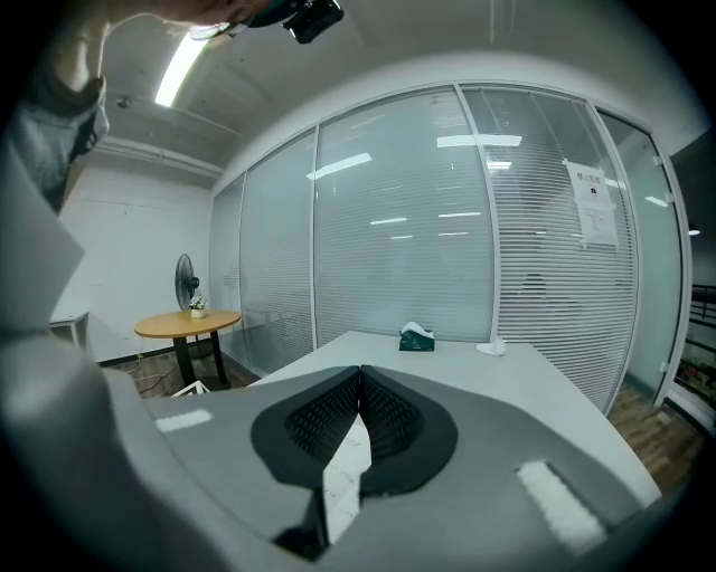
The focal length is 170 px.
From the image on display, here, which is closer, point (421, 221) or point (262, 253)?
point (421, 221)

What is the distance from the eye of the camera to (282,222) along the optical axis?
1.235 meters

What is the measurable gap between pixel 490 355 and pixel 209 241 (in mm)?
3287

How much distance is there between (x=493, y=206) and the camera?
63.7cm

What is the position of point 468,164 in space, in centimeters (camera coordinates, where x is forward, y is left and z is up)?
(67.1, -54.8, 61.9)

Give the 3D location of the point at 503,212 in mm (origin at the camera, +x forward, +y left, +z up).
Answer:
(624, -677, 345)

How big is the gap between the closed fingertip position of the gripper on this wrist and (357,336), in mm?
843

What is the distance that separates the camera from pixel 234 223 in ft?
5.280

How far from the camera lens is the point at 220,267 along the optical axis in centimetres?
180.5

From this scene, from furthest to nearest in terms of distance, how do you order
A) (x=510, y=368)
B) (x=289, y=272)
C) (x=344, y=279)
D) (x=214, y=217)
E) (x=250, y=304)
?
(x=214, y=217) → (x=250, y=304) → (x=289, y=272) → (x=344, y=279) → (x=510, y=368)

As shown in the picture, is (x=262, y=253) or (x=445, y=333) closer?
(x=445, y=333)

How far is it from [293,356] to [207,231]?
93.26 inches

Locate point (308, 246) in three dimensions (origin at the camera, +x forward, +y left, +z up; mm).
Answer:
(1127, 366, 272)

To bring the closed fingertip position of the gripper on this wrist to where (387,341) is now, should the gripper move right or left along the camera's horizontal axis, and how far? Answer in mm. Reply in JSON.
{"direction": "right", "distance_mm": 143}

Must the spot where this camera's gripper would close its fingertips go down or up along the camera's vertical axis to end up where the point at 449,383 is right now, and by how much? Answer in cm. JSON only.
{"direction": "down", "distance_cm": 24.5}

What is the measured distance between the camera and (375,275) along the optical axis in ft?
3.066

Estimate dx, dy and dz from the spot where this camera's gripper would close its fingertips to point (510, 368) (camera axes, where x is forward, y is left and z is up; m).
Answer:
(0.334, -0.529, -0.236)

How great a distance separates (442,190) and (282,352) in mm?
1640

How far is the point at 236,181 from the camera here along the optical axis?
1.607m

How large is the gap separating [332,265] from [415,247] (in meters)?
0.511

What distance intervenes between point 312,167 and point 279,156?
20.87 inches

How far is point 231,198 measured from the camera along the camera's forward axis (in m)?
1.663

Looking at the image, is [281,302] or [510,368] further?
[281,302]

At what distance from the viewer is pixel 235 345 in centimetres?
177.8

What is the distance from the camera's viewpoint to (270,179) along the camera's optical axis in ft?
4.276

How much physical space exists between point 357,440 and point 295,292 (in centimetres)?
107.4

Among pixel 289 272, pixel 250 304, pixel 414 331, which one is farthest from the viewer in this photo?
pixel 250 304
